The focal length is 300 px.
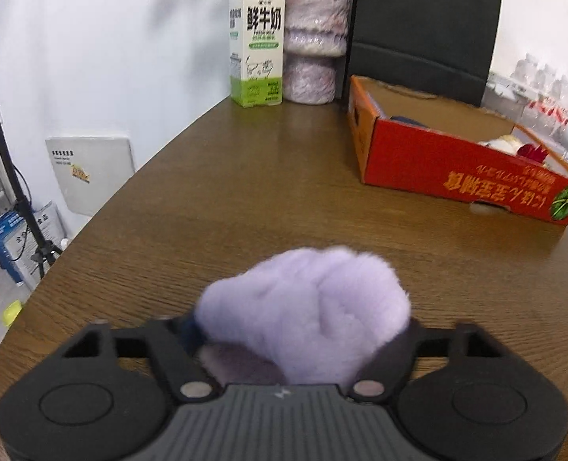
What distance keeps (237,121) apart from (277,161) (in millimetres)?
138

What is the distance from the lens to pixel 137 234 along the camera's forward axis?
0.695 ft

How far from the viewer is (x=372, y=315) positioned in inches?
3.33

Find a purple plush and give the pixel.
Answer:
[309,311]

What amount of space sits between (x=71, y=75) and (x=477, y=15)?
994 millimetres

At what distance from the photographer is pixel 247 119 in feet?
1.350

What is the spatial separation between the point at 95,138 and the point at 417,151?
867mm

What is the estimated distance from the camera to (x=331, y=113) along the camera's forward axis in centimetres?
45.7

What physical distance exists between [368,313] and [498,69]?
2.236 feet

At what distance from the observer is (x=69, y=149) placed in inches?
30.11

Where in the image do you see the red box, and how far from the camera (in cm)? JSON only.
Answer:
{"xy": [463, 173], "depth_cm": 25.4}

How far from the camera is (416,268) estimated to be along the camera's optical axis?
0.201m

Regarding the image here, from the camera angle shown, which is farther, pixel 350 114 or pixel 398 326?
pixel 350 114

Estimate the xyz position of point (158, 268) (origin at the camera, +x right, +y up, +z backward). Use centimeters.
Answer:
(-8.5, -2.6, -18.7)

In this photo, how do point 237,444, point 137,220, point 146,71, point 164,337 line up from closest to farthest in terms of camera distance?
point 237,444, point 164,337, point 137,220, point 146,71

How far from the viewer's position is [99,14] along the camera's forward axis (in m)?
0.491

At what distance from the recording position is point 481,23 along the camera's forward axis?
31.7 cm

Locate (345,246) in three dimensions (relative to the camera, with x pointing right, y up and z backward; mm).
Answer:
(46, -12, -216)
